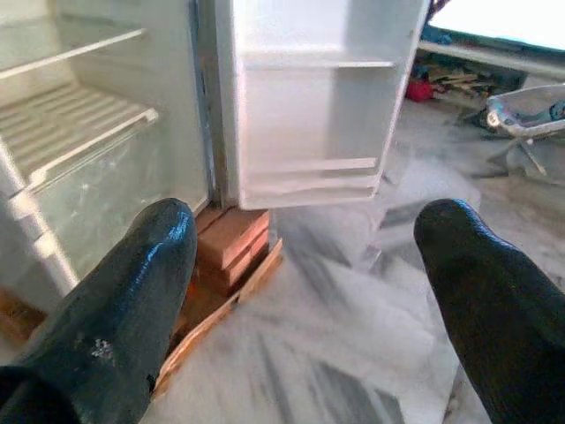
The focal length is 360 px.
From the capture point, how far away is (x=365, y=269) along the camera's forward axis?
1093mm

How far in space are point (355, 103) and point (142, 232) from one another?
0.753 meters

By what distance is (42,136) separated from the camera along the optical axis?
67.2cm

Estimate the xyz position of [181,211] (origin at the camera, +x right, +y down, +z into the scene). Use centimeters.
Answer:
(-2.7, 0.1, 9.7)

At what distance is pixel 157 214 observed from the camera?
0.090 metres

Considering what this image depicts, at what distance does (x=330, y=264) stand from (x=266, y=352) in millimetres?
341

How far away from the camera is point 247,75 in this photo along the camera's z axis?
71.4cm

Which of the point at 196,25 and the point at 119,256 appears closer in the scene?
the point at 119,256

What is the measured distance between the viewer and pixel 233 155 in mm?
816

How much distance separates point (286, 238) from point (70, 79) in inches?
28.78

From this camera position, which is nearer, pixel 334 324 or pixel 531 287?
pixel 531 287

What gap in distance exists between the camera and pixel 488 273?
0.239 ft

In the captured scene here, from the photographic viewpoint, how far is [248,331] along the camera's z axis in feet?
3.019

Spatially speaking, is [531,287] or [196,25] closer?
[531,287]

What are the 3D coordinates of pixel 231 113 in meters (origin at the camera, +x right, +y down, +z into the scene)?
(-0.105, -0.196, 0.744)

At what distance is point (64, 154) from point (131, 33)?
261 mm

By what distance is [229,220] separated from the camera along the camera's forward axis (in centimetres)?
94.6
